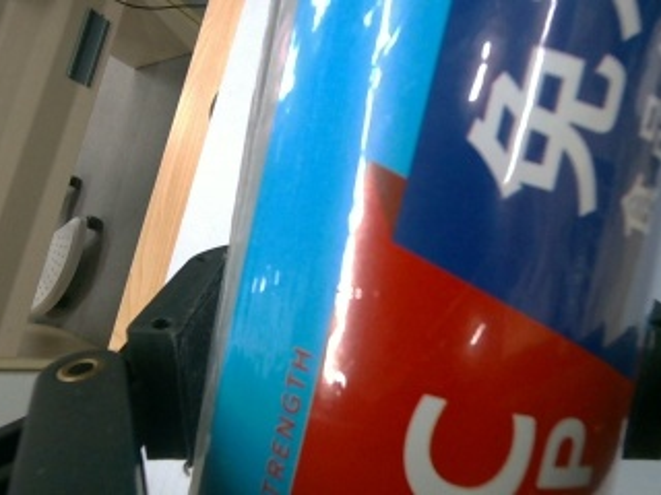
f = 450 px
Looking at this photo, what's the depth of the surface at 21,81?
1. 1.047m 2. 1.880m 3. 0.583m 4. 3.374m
1
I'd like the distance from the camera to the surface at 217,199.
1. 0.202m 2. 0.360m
2
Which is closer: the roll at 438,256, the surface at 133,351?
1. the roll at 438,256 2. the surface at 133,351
1
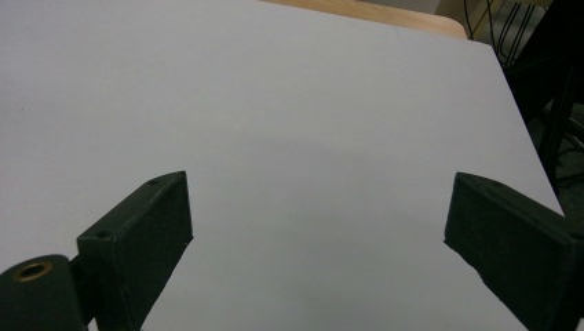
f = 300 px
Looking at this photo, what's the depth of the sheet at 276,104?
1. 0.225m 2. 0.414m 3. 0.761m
1
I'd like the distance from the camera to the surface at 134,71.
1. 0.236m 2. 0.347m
1
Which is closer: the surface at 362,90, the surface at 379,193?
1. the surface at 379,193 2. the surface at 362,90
1
